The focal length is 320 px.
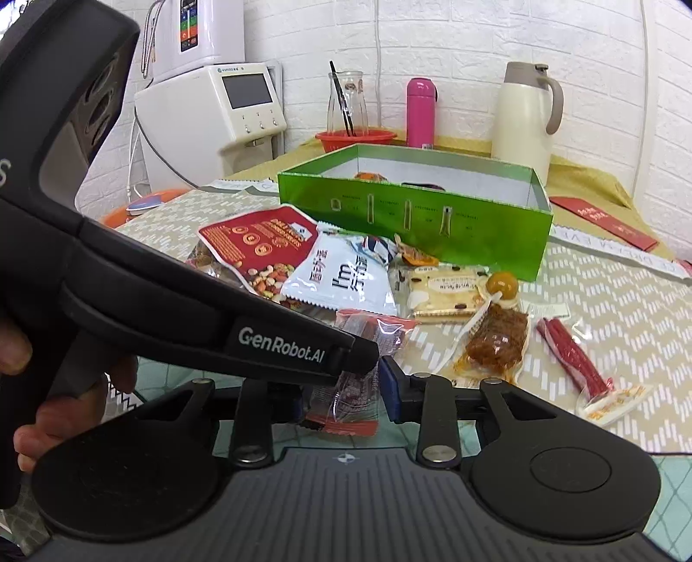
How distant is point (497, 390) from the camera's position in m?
0.082

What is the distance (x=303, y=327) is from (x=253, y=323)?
0.048 feet

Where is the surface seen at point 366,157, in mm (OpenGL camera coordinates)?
(30, 197, -488)

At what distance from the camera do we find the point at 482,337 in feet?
0.604

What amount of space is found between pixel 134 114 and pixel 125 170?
0.204 metres

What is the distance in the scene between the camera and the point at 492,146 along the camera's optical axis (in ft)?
1.923

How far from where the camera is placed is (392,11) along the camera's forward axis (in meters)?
0.568

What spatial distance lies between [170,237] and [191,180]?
536 mm

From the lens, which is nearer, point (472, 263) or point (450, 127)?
point (472, 263)

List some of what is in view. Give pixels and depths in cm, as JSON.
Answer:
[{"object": "packet", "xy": [346, 398], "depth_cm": 14.0}]

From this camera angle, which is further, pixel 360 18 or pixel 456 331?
pixel 360 18

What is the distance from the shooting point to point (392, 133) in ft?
2.275

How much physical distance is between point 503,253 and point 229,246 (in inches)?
9.36

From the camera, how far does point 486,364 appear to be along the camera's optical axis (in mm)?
177

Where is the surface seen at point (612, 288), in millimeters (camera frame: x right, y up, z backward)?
(274, -7, -250)

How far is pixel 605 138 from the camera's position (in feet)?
1.643

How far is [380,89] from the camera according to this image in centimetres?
69.7

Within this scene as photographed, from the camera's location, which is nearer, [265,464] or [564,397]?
[265,464]
